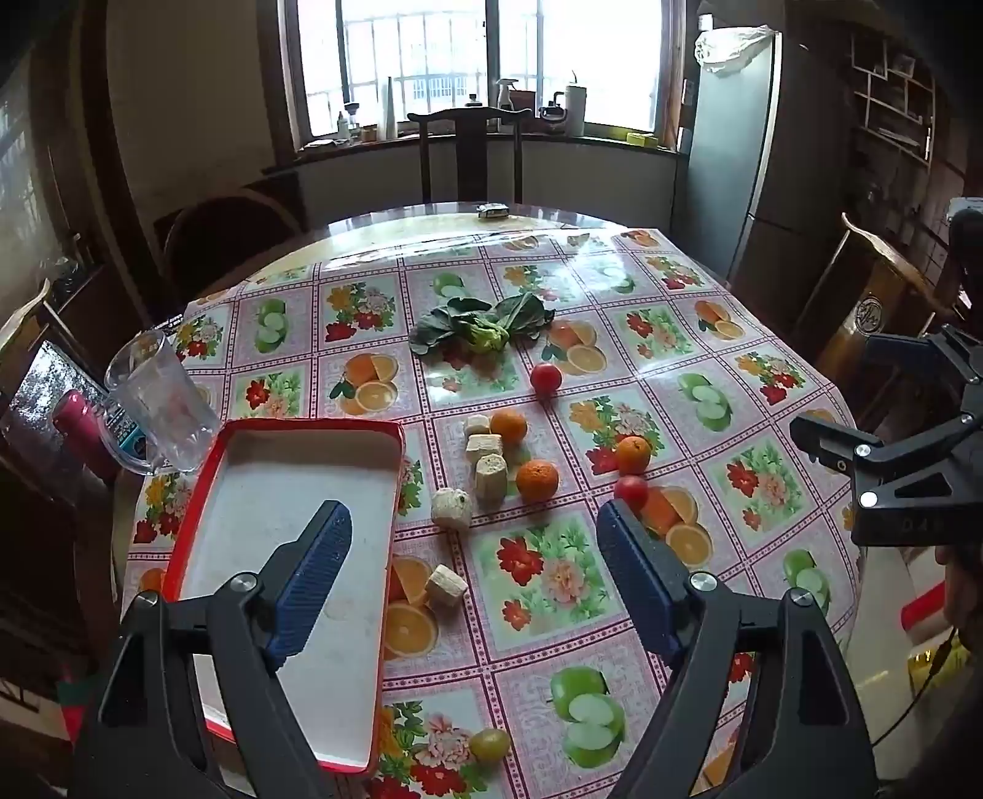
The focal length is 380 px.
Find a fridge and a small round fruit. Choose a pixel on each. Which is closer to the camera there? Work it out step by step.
Fridge: pixel (762, 184), depth ≈ 91.1 cm
Small round fruit: pixel (537, 478), depth ≈ 30.4 cm
Depths: 30.4 < 91.1
Closer: small round fruit
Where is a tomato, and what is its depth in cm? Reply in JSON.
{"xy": [633, 489], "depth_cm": 29.8}
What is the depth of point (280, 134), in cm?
114.5
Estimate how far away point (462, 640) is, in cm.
24.1
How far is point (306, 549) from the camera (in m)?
0.085
